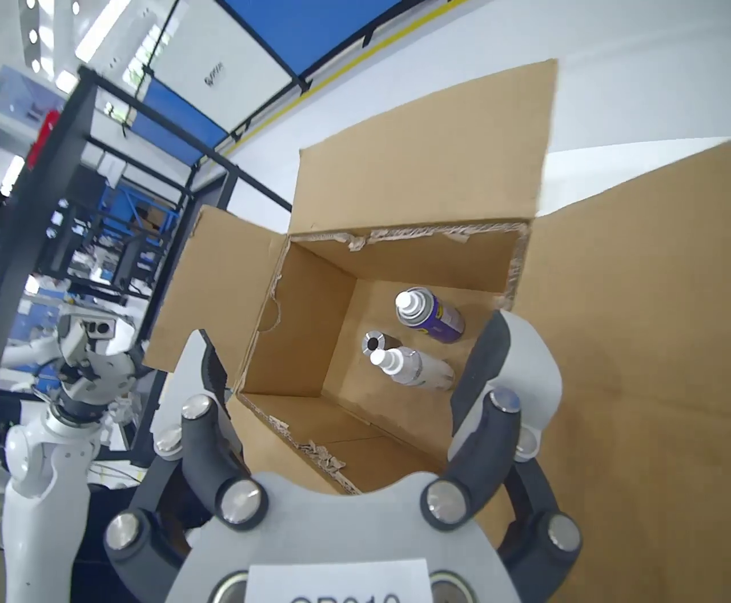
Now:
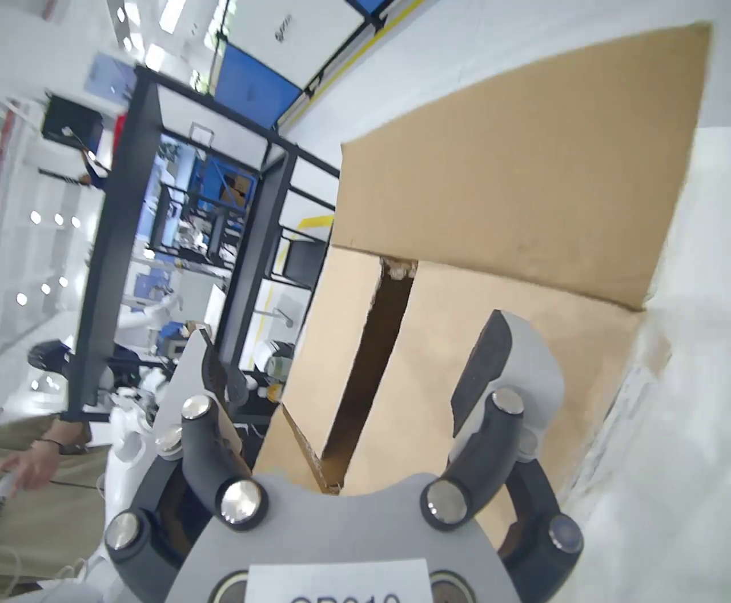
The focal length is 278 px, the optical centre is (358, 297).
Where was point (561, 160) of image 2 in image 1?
[472, 141]
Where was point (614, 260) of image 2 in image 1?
[509, 189]
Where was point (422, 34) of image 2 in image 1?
[345, 99]
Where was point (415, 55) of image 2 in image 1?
[338, 115]
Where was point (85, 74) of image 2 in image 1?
out of view
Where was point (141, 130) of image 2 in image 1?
[70, 134]
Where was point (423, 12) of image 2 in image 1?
[345, 82]
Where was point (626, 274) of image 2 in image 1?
[516, 195]
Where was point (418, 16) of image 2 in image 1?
[341, 85]
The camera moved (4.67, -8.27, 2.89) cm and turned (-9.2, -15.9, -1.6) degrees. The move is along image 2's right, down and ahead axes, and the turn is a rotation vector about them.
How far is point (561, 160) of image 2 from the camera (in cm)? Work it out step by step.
Match in image 1: (472, 141)
Lens distortion: too large to triangulate
Depth ≈ 12.5 cm
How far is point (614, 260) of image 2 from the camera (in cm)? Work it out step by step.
Match in image 1: (509, 189)
Lens distortion: too large to triangulate
Depth ≈ 10.8 cm
